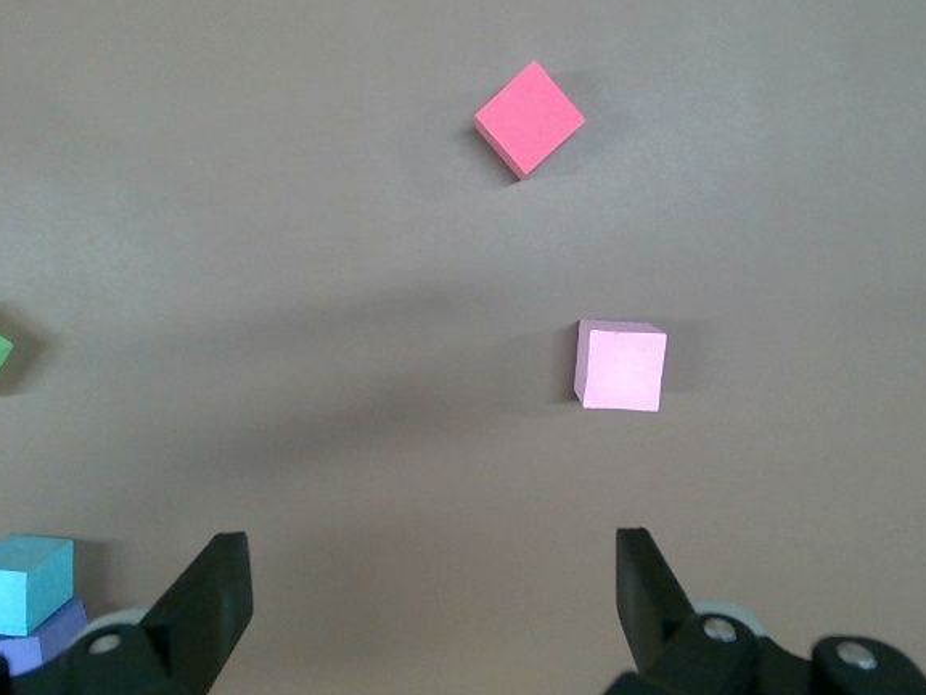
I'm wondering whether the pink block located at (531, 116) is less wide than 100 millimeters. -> yes
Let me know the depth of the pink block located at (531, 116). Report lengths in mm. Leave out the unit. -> 460
